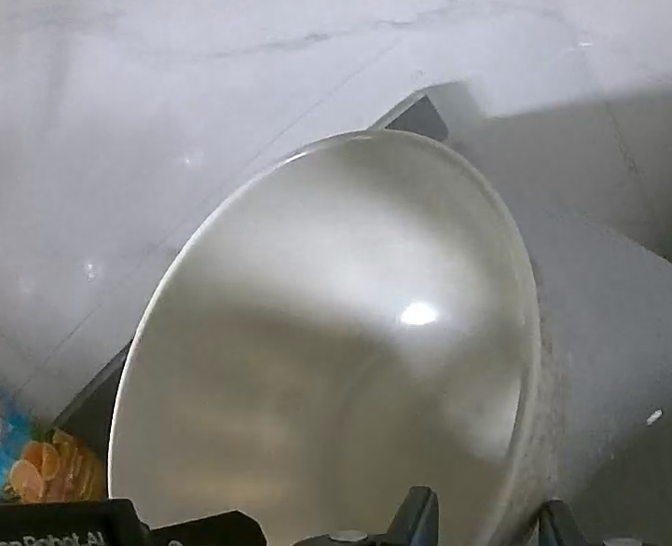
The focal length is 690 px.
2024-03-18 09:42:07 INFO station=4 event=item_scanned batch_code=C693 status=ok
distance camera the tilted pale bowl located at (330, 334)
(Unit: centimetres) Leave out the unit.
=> 20.5
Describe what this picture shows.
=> A pale, shiny bowl is seen up close near a light marbled surface, with dark gripper parts along the bottom edge and a colourful orange and blue item at the lower left.
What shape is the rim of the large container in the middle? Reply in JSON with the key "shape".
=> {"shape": "oval"}
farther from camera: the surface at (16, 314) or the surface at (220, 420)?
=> surface at (16, 314)
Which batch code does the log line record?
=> Batch code C693
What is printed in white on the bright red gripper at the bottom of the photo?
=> The gripper isn't bright red but black, and the partly cut-off white text on it includes "Robot AI".
